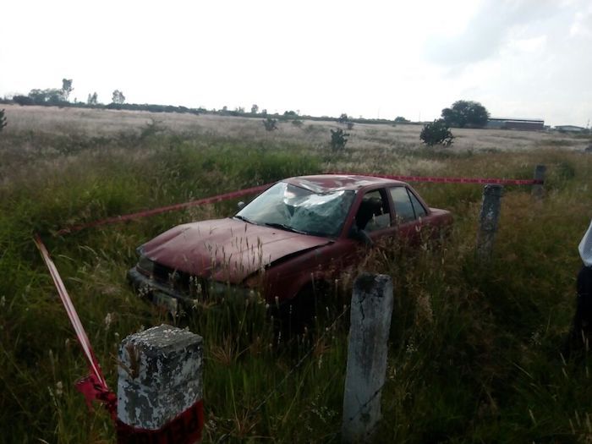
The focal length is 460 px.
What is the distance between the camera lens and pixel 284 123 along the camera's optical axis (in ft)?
178

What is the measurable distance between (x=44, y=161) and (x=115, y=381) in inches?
304

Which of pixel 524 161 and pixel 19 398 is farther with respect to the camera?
pixel 524 161

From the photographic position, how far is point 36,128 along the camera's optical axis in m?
22.2

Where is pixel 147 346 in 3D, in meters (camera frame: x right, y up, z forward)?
(-0.39, -0.33, 1.21)

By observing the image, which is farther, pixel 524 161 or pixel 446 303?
pixel 524 161

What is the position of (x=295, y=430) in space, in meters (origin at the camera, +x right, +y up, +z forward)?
(0.00, -1.01, 2.22)

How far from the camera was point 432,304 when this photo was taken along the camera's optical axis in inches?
128

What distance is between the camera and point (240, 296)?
3.02 m

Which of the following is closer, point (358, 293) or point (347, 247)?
point (358, 293)

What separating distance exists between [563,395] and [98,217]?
17.2 ft

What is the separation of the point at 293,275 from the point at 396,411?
4.12ft

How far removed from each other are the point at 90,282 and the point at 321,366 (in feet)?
7.16

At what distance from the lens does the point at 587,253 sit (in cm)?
286

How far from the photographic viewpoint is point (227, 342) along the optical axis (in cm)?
276

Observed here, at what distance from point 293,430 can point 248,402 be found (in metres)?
0.28

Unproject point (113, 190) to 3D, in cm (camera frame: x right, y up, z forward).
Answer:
(-249, 43, 625)

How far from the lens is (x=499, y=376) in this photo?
295 centimetres

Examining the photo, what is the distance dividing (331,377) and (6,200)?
17.1ft

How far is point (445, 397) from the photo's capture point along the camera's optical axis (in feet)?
8.78

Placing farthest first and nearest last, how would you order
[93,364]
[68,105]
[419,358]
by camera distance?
[68,105]
[419,358]
[93,364]

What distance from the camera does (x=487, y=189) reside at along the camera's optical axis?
434 centimetres

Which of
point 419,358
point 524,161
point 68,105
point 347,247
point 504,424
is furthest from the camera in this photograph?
point 68,105
